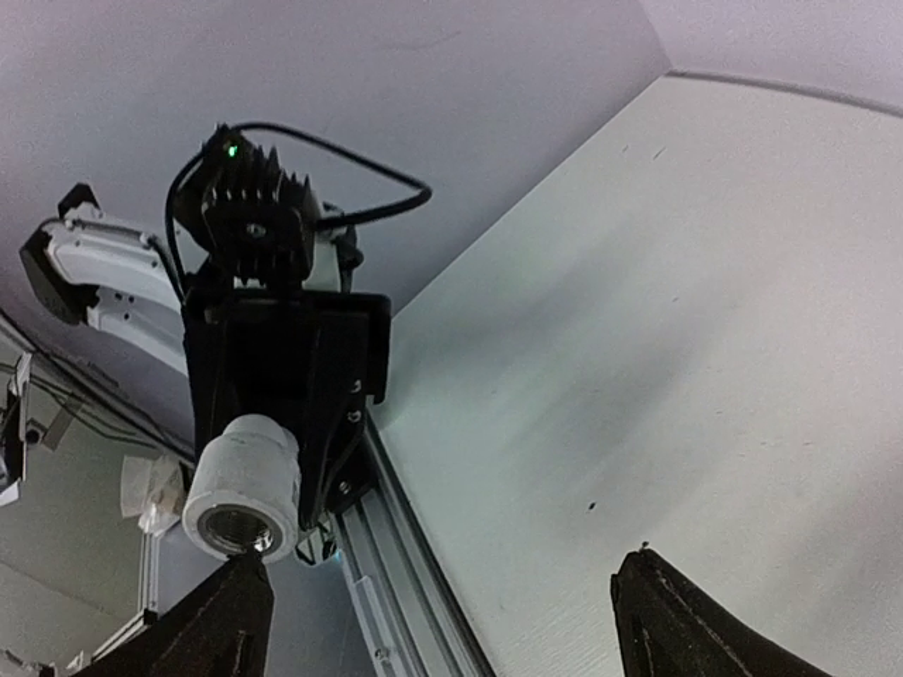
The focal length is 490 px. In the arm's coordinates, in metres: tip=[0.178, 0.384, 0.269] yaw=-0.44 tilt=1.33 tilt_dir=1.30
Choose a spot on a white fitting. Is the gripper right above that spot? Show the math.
White fitting: pixel (243, 497)
Going straight down, the gripper lands at: (679, 662)
Error right in the image ≈ -0.066 m
Error up in the image ≈ 0.032 m
Image right, in the arm's axes = (cos(yaw), sin(yaw)) = (cos(-0.44), sin(-0.44)) = (0.905, -0.426)
Image up, in the arm's axes = (-sin(yaw), cos(yaw)) = (0.426, 0.905)
Move = error right * image right + error up * image up = -0.066 * (0.905, -0.426) + 0.032 * (0.426, 0.905) = (-0.046, 0.057) m
Target = tip + move = (0.178, 0.384) + (-0.046, 0.057) = (0.132, 0.441) m
Length of the move = sqrt((-0.046)^2 + 0.057^2) = 0.073 m
Lined up (within 0.02 m)? 0.073 >= 0.02, so no
